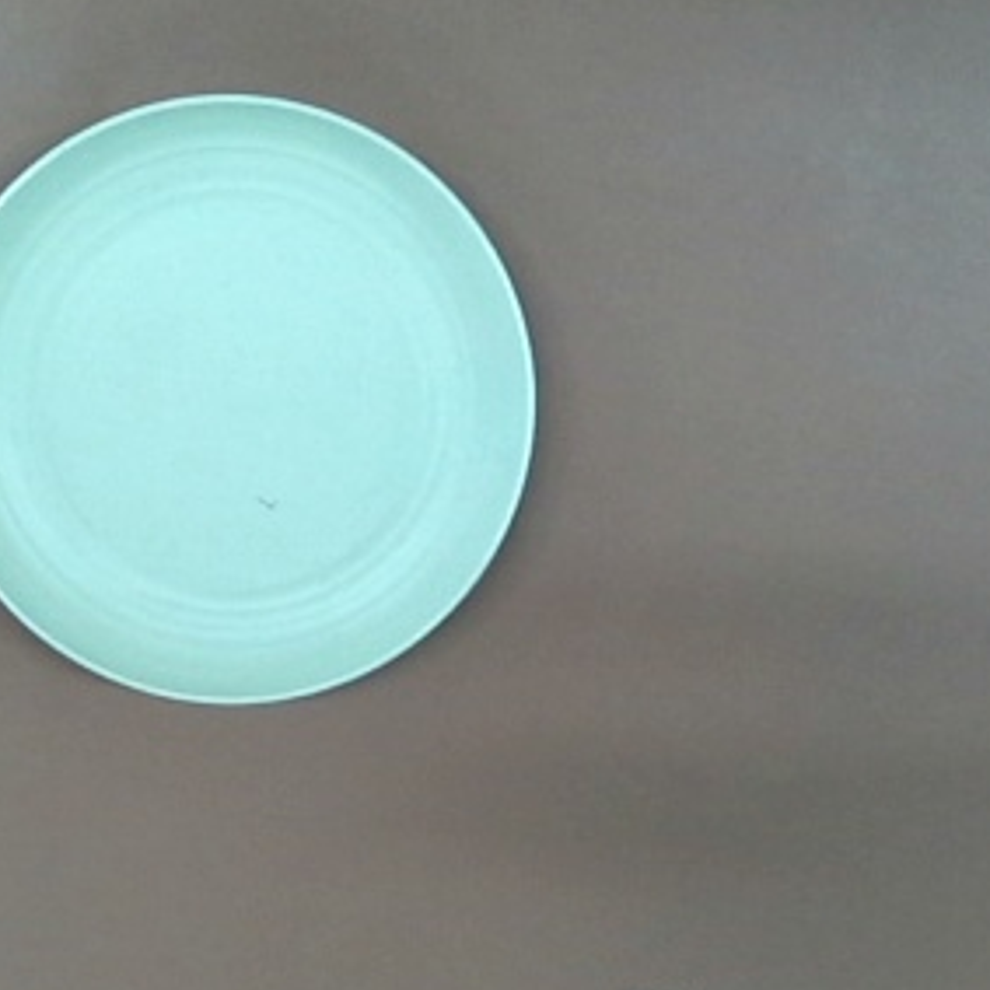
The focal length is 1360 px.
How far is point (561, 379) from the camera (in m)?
0.52
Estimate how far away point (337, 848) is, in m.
0.55
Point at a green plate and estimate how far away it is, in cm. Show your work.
Pixel: (232, 355)
Edge pixels: (229, 96), (229, 701)
Size in pixels = 701 - 96 = 605 px
Real size ≈ 22.2 cm
Distance from the camera = focal length · real size / size in pixels = 1360 · 22.2 / 605 = 49.9 cm
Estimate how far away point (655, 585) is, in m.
0.53
